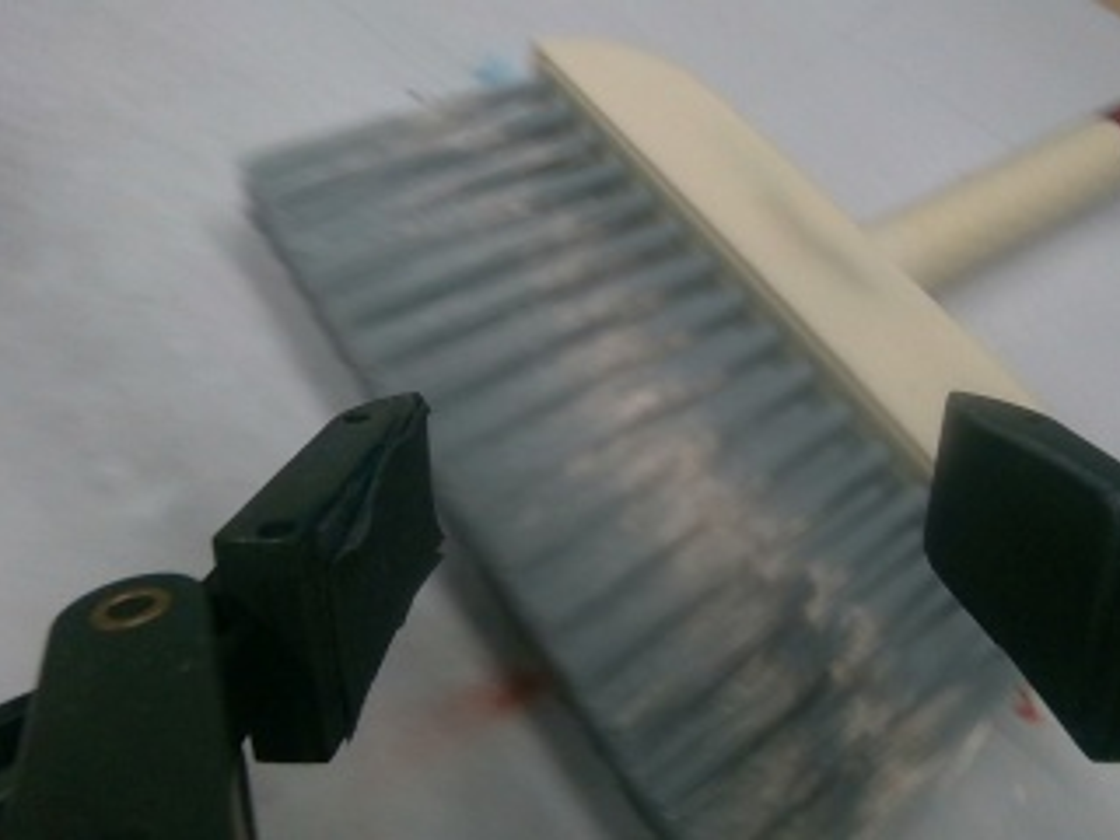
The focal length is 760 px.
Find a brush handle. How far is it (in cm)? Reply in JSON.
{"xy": [992, 211], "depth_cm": 18.8}
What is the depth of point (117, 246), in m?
0.135
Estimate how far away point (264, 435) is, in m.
0.123
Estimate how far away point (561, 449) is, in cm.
13.0
